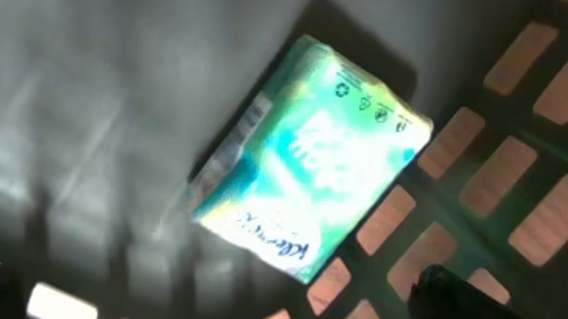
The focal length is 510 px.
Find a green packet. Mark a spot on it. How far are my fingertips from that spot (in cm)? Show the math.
Where the fingertips would meet: pixel (208, 295), depth ≈ 9.5 cm
Green packet: pixel (324, 142), depth ≈ 16.5 cm
Forward = object depth - fingertip depth = 16.5 - 9.5 = 7.0 cm
Right of the fingertips ≈ 3.7 cm
Down from the fingertips ≈ -2.5 cm
Straight-line distance = √(forward² + right² + down²) = √(7.0² + 3.7² + (-2.5)²) = 8.3 cm
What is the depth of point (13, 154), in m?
0.185
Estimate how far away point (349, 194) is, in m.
0.172
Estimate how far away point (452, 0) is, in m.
0.180
